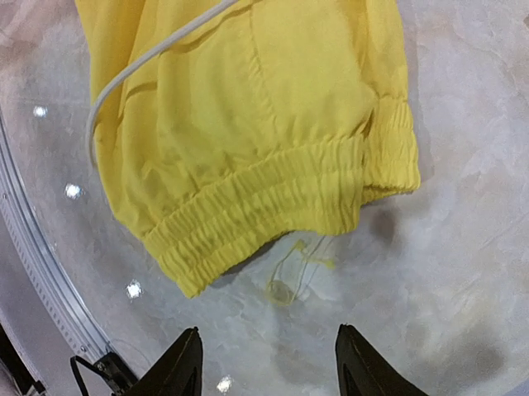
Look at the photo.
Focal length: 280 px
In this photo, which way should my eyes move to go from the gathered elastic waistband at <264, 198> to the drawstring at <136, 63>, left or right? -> left
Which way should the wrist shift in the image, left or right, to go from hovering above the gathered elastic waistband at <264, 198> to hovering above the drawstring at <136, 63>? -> left
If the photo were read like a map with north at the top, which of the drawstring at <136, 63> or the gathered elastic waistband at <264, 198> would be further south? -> the gathered elastic waistband
